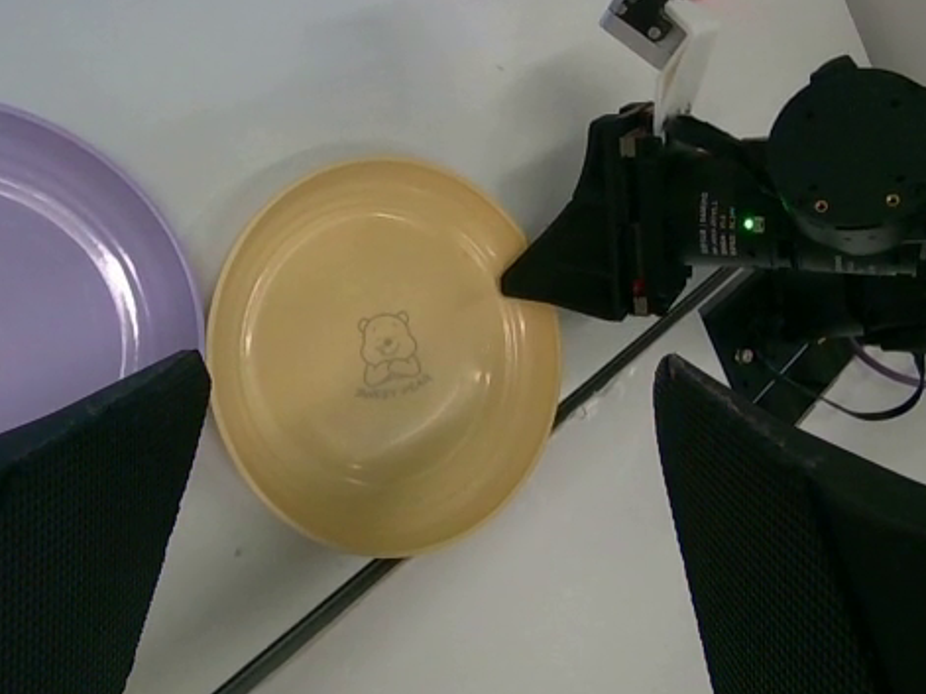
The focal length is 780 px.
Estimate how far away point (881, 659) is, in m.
0.068
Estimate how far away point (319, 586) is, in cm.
37.2
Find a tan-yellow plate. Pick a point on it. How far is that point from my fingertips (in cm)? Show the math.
Where the fingertips would meet: at (424, 365), depth ≈ 14.9 cm
Tan-yellow plate: at (384, 390), depth ≈ 40.0 cm
Forward = object depth − fingertip depth = 40.0 − 14.9 = 25.1 cm
Right of the fingertips ≈ -3.1 cm
Down from the fingertips ≈ 4.1 cm
Straight-line distance = √(forward² + right² + down²) = √(25.1² + (-3.1)² + 4.1²) = 25.6 cm
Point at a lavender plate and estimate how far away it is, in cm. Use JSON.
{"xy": [8, 276], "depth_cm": 31.7}
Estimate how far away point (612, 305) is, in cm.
38.6
